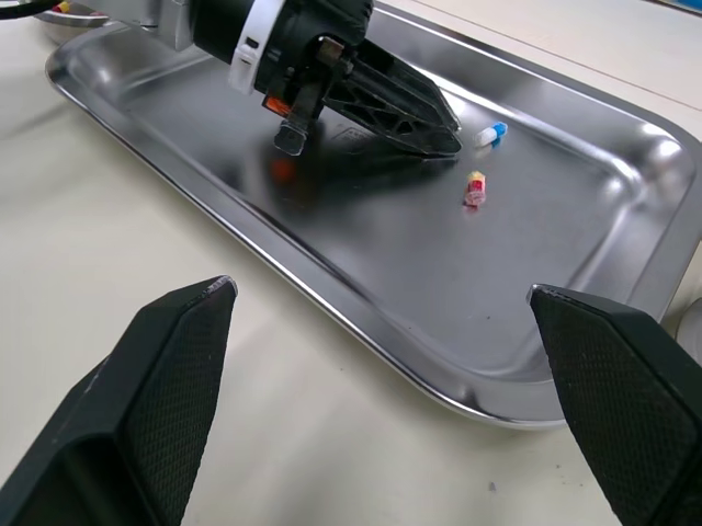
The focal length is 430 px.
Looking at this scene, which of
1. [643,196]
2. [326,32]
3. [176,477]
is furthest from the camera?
[643,196]

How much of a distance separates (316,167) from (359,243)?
0.06 metres

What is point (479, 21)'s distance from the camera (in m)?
0.37

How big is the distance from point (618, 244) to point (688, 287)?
4.0 centimetres

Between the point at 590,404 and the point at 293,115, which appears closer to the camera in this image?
the point at 590,404

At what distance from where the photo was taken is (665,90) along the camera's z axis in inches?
12.18

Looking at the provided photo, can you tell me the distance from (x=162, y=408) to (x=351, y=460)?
0.09m

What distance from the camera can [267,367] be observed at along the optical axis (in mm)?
152

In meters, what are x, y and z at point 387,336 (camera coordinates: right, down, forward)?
(0.012, 0.021, 0.131)

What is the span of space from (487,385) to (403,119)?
13.5 centimetres

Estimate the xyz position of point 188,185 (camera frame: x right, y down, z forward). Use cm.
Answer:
(-6.4, -3.3, 17.1)

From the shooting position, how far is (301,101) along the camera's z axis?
191 millimetres

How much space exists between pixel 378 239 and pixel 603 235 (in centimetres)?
11.0

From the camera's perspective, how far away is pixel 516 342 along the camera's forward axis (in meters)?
0.16

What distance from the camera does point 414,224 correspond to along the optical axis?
19.8 cm

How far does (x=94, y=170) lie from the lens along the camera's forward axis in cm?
21.6

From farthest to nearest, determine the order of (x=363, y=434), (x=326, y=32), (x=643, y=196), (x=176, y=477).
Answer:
1. (x=643, y=196)
2. (x=326, y=32)
3. (x=363, y=434)
4. (x=176, y=477)

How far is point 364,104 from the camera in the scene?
198mm

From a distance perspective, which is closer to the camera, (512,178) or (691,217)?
(691,217)

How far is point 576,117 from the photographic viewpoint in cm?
24.2

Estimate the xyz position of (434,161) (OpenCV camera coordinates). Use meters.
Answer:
(0.047, -0.057, 0.230)

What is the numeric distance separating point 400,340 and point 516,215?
0.11 m

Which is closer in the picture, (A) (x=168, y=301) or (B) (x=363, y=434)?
(A) (x=168, y=301)
